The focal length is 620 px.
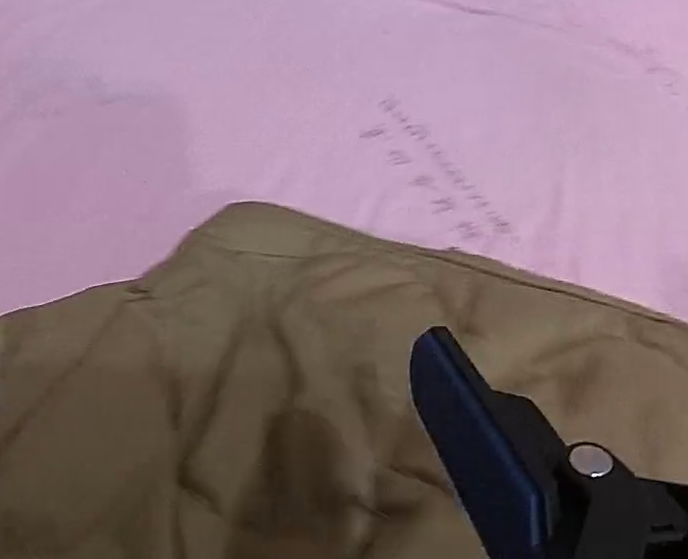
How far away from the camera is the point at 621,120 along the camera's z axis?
32.5cm

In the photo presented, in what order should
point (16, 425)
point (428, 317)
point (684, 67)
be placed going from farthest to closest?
1. point (684, 67)
2. point (428, 317)
3. point (16, 425)

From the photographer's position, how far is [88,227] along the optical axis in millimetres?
219

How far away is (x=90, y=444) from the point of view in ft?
0.42

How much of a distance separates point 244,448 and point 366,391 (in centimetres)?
3.2

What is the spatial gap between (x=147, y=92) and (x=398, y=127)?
4.74 inches

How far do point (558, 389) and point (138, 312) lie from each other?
0.361 ft

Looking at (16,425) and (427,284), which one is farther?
(427,284)

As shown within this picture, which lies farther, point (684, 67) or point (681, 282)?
point (684, 67)

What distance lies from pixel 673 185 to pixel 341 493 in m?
0.27

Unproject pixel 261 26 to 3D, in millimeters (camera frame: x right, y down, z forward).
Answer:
(-42, -136, 312)

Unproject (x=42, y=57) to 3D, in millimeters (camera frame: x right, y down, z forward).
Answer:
(-148, -108, 264)

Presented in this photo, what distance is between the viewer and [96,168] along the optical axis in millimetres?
235

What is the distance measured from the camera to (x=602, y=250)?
10.61 inches

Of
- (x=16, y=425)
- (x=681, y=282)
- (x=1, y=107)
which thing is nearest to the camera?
(x=16, y=425)

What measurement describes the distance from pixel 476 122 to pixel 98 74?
0.19m

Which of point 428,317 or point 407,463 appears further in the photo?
point 428,317

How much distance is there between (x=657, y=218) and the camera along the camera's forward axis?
28.9 centimetres

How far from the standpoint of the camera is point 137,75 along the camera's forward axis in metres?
0.27

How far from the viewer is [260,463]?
136 mm

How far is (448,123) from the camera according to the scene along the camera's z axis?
0.972 ft

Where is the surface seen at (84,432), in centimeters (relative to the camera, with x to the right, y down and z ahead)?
(-5.7, 3.7, 13.0)

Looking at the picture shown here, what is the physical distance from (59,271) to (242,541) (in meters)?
0.13
